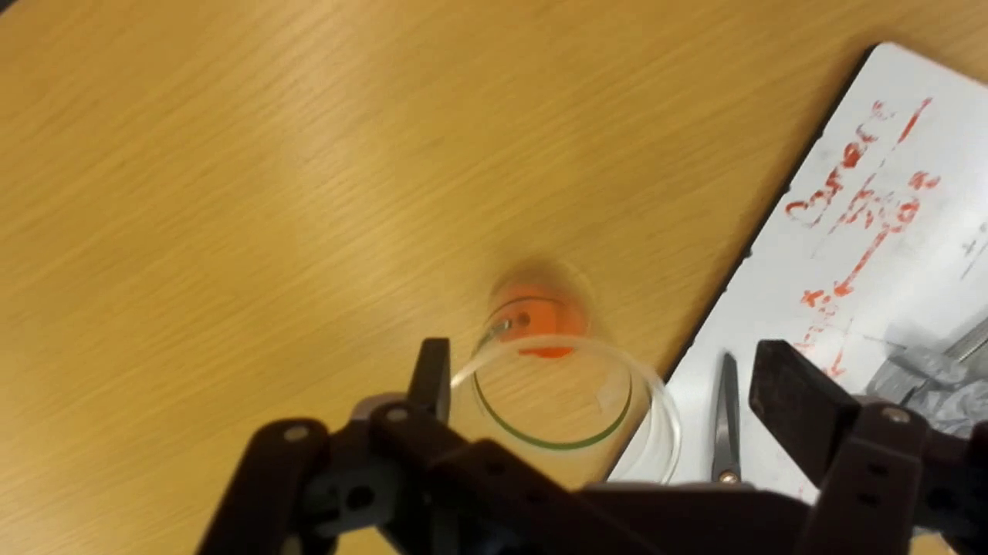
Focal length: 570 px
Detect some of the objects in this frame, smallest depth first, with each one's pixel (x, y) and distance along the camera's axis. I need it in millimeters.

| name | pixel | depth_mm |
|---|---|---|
| orange plastic object | [531, 309] | 268 |
| whiteboard | [874, 247] | 279 |
| black scissors | [725, 466] | 329 |

